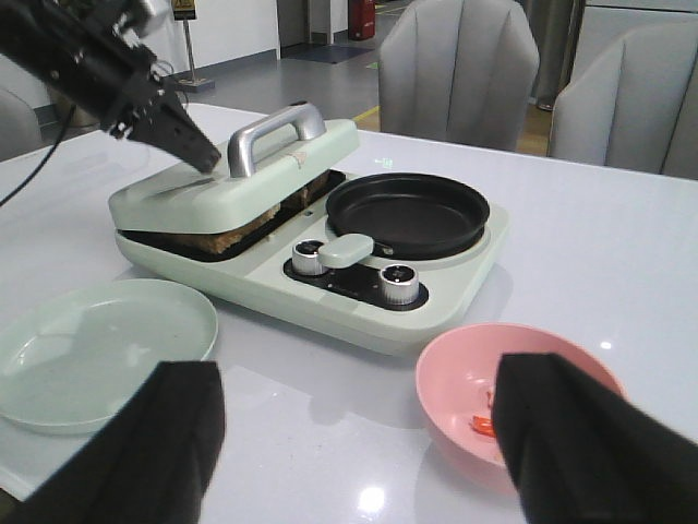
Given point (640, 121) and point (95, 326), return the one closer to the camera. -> point (95, 326)
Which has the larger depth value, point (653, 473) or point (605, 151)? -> point (605, 151)
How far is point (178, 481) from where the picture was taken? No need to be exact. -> 8 centimeters
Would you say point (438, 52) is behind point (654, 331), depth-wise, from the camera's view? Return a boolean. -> true
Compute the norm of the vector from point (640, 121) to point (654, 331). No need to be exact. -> 85 centimeters
